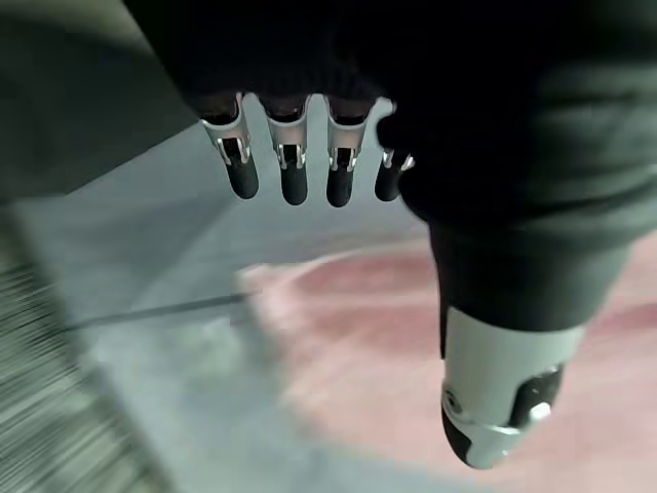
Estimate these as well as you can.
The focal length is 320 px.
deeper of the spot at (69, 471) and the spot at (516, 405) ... The spot at (69, 471).
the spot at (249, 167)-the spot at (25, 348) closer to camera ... The spot at (249, 167).
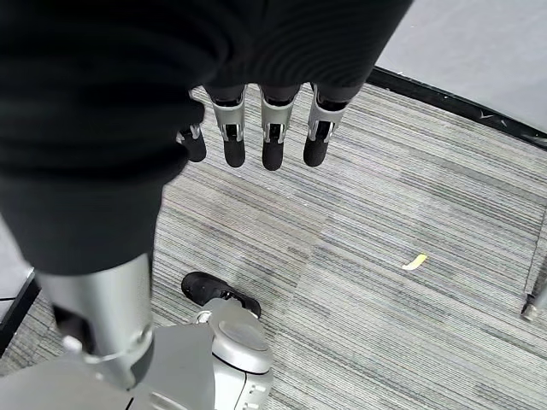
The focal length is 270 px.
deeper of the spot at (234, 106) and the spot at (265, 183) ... The spot at (265, 183).
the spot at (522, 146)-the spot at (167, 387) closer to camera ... The spot at (167, 387).
